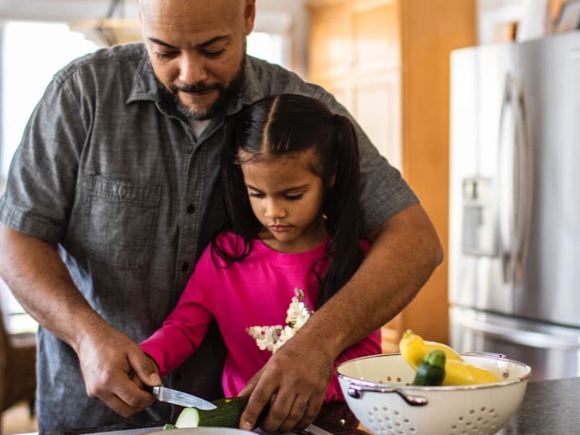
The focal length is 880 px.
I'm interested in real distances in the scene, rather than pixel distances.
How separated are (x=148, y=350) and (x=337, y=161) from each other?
0.46 m

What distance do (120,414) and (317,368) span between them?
0.92ft

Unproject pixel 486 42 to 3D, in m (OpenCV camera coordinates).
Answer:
(1.04, -0.93, 4.73)

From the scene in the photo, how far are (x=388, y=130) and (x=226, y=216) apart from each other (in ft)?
10.6

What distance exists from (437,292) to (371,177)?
326cm

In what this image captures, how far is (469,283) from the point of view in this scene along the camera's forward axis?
3.95 meters

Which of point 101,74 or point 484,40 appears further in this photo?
point 484,40

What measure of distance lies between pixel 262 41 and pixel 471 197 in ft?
7.10

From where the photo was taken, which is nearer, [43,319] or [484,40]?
[43,319]

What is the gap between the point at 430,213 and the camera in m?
4.71

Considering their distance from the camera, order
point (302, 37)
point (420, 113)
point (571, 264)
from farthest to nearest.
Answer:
1. point (302, 37)
2. point (420, 113)
3. point (571, 264)

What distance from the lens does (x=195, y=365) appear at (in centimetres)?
155

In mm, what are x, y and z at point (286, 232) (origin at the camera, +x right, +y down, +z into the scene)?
(-6, 25, 1501)

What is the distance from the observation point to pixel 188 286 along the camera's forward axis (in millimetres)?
1544

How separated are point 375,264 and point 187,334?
34cm

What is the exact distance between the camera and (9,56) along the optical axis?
4.92 metres

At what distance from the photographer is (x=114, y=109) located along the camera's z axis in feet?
5.18

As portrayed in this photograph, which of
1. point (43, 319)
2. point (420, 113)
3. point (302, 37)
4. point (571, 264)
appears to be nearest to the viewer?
point (43, 319)

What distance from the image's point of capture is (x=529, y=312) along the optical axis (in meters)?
3.62

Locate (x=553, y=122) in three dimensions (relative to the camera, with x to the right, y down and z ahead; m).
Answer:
(1.03, -0.37, 3.50)

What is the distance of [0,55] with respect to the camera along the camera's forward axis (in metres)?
4.91

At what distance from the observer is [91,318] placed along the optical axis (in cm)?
130
